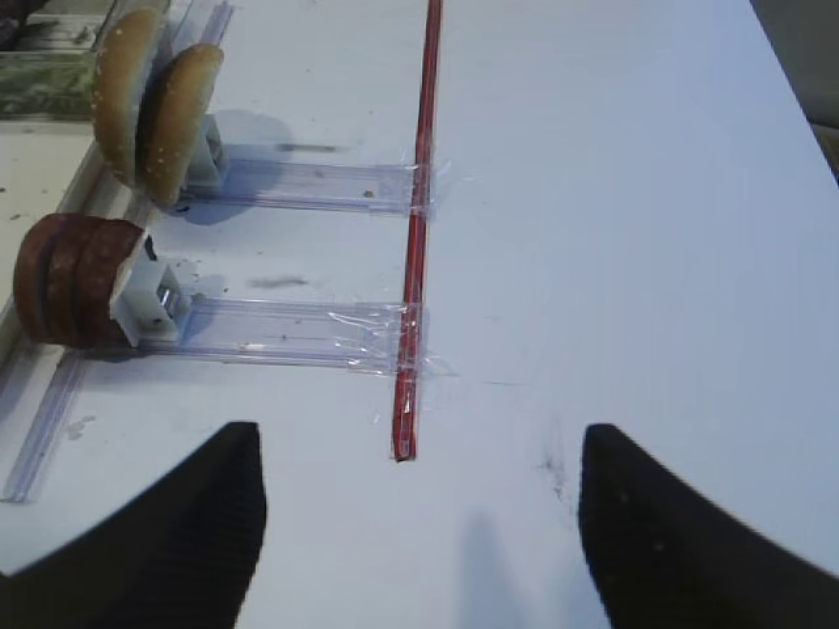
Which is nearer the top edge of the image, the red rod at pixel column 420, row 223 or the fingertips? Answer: the red rod at pixel column 420, row 223
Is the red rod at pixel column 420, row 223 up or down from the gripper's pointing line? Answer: down
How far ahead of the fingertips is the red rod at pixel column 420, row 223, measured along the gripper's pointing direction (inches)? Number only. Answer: 10.8
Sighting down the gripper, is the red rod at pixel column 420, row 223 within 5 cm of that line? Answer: yes
